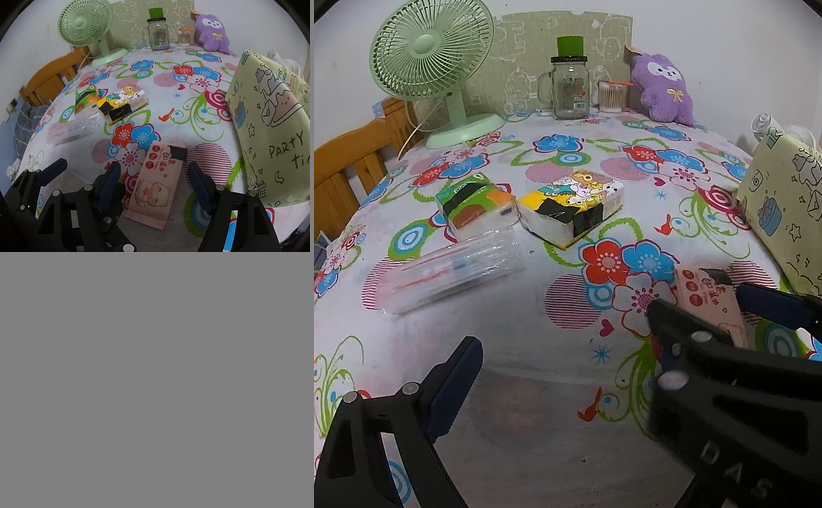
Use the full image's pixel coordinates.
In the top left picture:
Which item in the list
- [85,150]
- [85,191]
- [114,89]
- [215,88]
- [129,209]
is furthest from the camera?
[114,89]

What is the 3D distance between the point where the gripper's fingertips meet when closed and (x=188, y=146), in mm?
46

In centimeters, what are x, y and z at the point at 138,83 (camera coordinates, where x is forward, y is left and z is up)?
(23.6, 3.4, 10.4)

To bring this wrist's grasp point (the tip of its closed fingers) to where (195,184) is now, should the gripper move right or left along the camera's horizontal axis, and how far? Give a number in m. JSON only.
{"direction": "right", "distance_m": 0.033}

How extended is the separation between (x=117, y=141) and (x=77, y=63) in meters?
0.641

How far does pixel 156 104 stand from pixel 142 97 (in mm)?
27

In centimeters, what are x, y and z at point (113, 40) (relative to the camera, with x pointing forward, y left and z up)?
(43.7, 20.2, 46.1)

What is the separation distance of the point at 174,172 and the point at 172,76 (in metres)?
0.201

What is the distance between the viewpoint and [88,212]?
0.166 feet

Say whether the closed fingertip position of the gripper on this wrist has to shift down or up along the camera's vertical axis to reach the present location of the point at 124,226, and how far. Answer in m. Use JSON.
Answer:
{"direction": "down", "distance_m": 0.057}

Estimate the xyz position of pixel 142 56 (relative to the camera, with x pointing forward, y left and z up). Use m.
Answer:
(0.355, 0.041, 0.267)

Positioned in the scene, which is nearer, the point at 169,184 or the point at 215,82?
the point at 169,184

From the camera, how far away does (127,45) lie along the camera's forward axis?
1.530 ft

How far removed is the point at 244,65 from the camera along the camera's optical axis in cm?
8.6

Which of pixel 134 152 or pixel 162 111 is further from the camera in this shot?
pixel 162 111

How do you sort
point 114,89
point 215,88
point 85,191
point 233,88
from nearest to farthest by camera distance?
point 85,191 → point 233,88 → point 215,88 → point 114,89

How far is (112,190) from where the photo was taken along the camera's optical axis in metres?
0.085

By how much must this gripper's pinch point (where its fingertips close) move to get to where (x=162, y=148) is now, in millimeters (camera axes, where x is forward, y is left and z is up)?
(2, -8, 18)

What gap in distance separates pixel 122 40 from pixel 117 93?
48.0 cm

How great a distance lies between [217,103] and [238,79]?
6.5 centimetres

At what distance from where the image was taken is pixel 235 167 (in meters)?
0.109

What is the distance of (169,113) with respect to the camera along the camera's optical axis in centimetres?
17.1

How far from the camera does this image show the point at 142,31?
1.353 ft

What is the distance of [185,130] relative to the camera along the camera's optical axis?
14.9cm

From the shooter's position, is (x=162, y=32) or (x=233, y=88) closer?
(x=233, y=88)

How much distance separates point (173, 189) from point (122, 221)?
0.202 ft

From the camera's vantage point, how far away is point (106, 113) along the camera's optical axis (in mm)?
156
